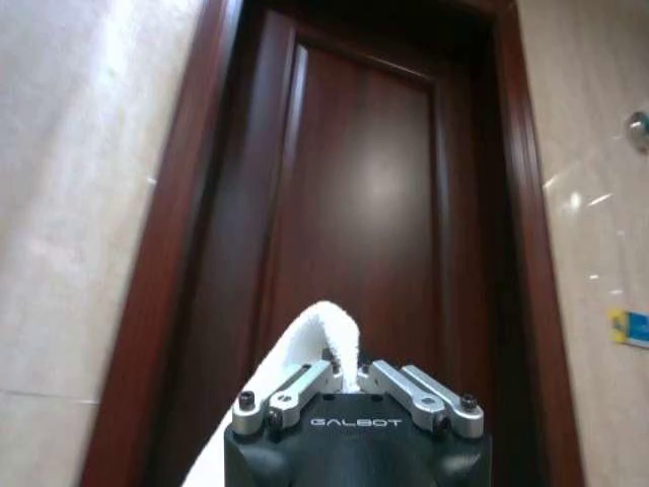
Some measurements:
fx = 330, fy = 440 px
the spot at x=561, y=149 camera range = 33.9in
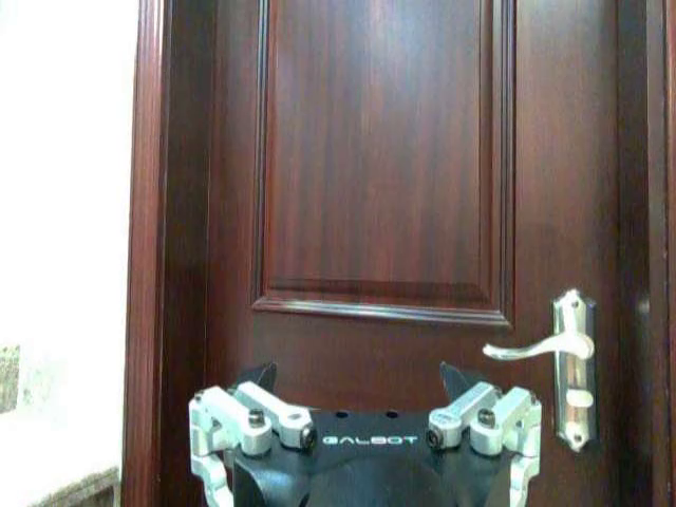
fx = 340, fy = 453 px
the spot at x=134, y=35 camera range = 26.6in
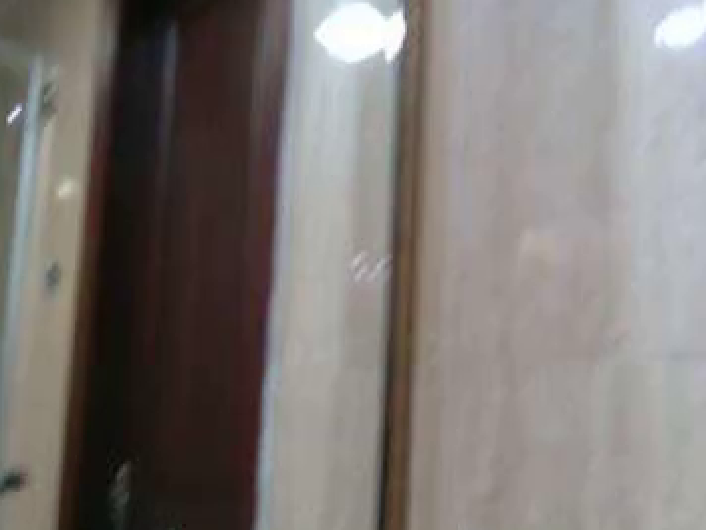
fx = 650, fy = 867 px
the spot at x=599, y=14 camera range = 31.9in
